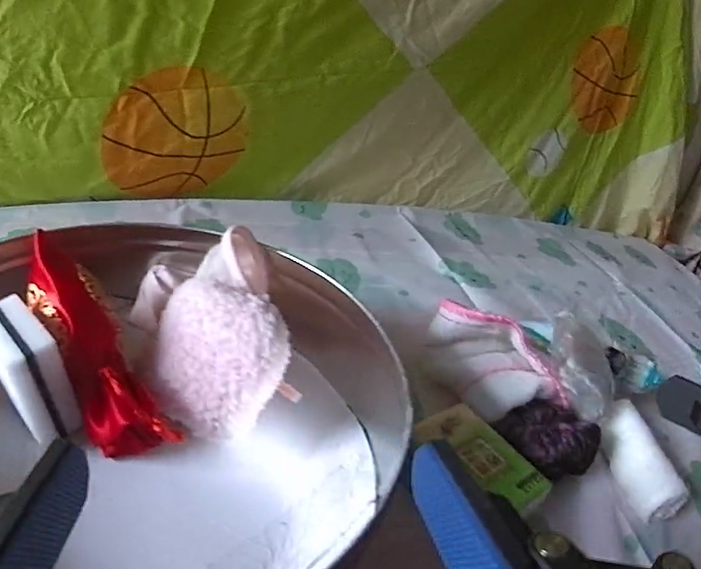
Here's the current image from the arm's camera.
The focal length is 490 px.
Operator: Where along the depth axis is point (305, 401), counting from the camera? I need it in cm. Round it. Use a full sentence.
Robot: In camera coordinates, point (305, 401) has a depth of 25 centimeters.
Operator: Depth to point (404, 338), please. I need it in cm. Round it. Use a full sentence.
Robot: The camera sees point (404, 338) at a depth of 34 centimeters.
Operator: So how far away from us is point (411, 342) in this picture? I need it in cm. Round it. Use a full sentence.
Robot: Point (411, 342) has a depth from the camera of 34 centimeters.
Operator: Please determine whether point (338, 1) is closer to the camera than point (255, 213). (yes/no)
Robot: Yes
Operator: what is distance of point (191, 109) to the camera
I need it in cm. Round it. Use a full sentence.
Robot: Point (191, 109) has a depth from the camera of 43 centimeters.
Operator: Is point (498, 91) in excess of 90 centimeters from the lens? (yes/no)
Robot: No
